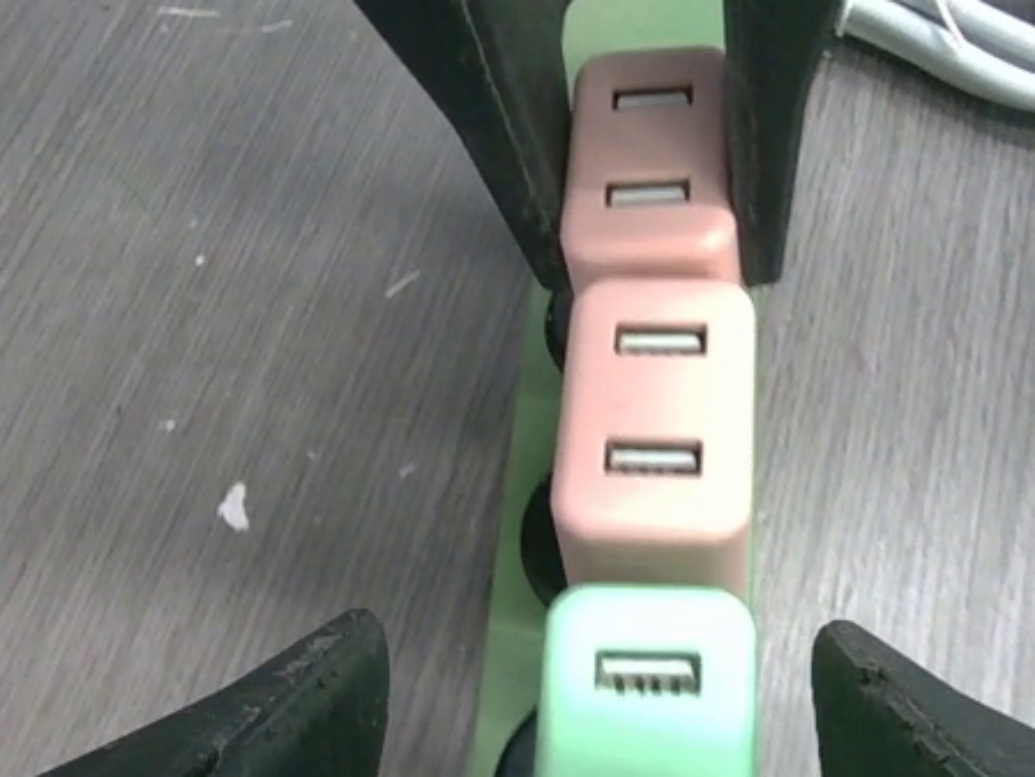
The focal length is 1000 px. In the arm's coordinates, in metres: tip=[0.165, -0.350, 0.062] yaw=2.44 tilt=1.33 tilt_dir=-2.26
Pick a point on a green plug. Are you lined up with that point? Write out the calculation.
Green plug: pixel (646, 734)
Going straight down, the gripper lands at: (598, 642)
Offset right in the image ≈ 0.008 m
Offset up in the image ≈ -0.022 m
Image right, in the arm's axes = (cos(yaw), sin(yaw)) = (cos(2.44), sin(2.44)) = (-0.764, 0.645)
Image up, in the arm's axes = (-sin(yaw), cos(yaw)) = (-0.645, -0.764)
Move = offset right · image right + offset up · image up = 0.008 · (-0.764, 0.645) + (-0.022) · (-0.645, -0.764) = (0.008, 0.022) m
Target = tip + move = (0.165, -0.350) + (0.008, 0.022) = (0.173, -0.328) m
Distance to move = √(0.008² + 0.022²) = 0.023 m
Lined up (within 0.02 m)? 0.023 ≥ 0.02, so no
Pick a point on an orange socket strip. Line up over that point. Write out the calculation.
Orange socket strip: pixel (660, 383)
Going straight down, the gripper lands at: (598, 642)
Offset right in the image ≈ 0.011 m
Offset up in the image ≈ 0.024 m
Image right, in the arm's axes = (cos(yaw), sin(yaw)) = (cos(2.44), sin(2.44)) = (-0.764, 0.645)
Image up, in the arm's axes = (-sin(yaw), cos(yaw)) = (-0.645, -0.764)
Move = offset right · image right + offset up · image up = 0.011 · (-0.764, 0.645) + 0.024 · (-0.645, -0.764) = (-0.024, -0.011) m
Target = tip + move = (0.165, -0.350) + (-0.024, -0.011) = (0.141, -0.361) m
Distance to move = √((-0.024)² + (-0.011)²) = 0.026 m
Lined up before moving (within 0.02 m)? 0.026 ≥ 0.02, so no
